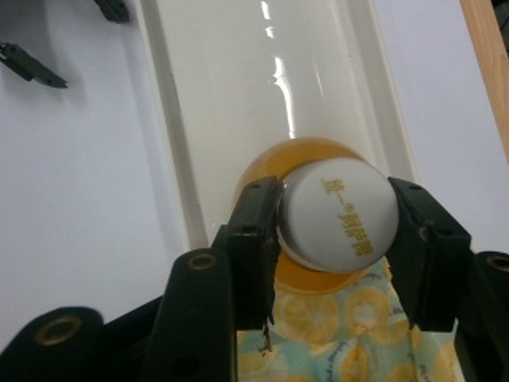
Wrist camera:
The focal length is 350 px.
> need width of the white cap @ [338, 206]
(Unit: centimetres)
3.1
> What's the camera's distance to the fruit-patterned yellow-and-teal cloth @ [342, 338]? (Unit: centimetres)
25.0
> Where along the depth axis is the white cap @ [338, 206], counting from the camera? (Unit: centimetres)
9.0
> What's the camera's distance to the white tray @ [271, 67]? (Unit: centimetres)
32.1
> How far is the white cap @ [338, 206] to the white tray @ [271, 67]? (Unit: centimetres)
26.2
